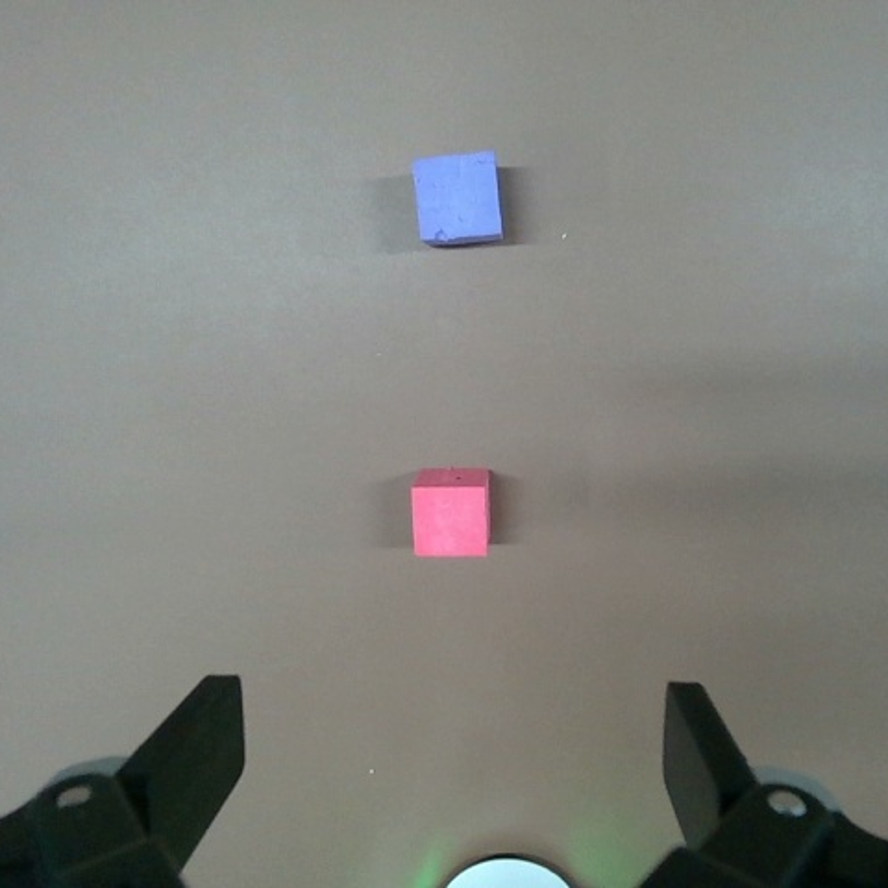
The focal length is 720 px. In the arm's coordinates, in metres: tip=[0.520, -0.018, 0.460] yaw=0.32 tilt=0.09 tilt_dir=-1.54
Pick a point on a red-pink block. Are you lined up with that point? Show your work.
Red-pink block: at (450, 498)
Going straight down, the gripper lands at: (501, 433)
Offset right in the picture ≈ -0.040 m
Offset up in the picture ≈ -0.044 m
Picture right, in the arm's axes = (cos(yaw), sin(yaw)) = (cos(0.32), sin(0.32)) = (0.949, 0.315)
Picture up, in the arm's axes = (-sin(yaw), cos(yaw)) = (-0.315, 0.949)
Move = offset right * picture right + offset up * picture up = -0.040 * (0.949, 0.315) + (-0.044) * (-0.315, 0.949) = (-0.024, -0.054) m
Target = tip + move = (0.520, -0.018) + (-0.024, -0.054) = (0.496, -0.072) m
Distance to move = sqrt((-0.024)^2 + (-0.054)^2) = 0.059 m
Lined up (within 0.02 m)? 0.059 >= 0.02, so no
